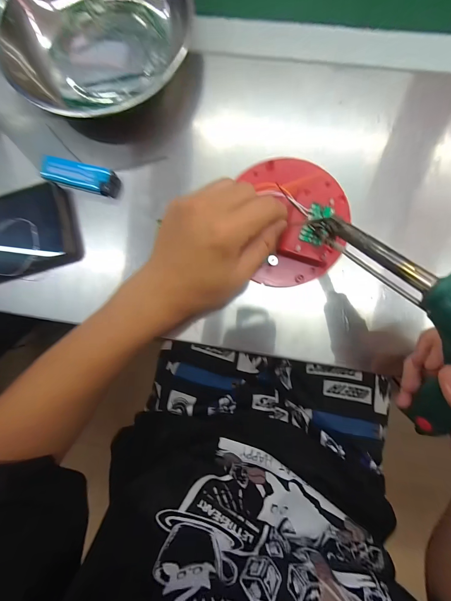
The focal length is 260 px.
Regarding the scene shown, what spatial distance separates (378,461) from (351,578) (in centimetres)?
13.8

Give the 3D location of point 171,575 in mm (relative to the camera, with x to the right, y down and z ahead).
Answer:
(-46, 236, 219)

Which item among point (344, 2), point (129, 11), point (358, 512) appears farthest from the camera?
point (344, 2)

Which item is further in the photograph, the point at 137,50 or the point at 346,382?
the point at 346,382

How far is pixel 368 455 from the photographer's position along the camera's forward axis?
33.6 centimetres

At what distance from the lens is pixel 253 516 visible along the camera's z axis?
0.27 meters

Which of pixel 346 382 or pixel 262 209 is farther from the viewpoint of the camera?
pixel 346 382

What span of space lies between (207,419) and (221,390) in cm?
4.3

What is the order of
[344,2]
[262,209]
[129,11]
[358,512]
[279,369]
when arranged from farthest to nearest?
[344,2], [279,369], [358,512], [129,11], [262,209]

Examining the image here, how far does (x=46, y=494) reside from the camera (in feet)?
0.76

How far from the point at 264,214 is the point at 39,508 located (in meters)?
0.31

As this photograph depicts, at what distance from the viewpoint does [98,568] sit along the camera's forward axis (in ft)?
0.64

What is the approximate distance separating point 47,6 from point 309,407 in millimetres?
525

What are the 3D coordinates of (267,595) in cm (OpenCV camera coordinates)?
(3.5, 24.4, 21.1)

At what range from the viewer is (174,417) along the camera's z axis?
1.135 ft

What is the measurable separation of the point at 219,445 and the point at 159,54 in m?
0.43

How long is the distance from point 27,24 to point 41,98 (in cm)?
7.0

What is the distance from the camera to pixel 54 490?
24.0cm

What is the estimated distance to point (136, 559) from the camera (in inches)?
8.62

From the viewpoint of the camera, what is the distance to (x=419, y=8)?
0.53m

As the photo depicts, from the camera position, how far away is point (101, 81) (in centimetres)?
26.5

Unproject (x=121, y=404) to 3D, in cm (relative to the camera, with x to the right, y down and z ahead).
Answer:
(-17.3, 17.3, 42.4)
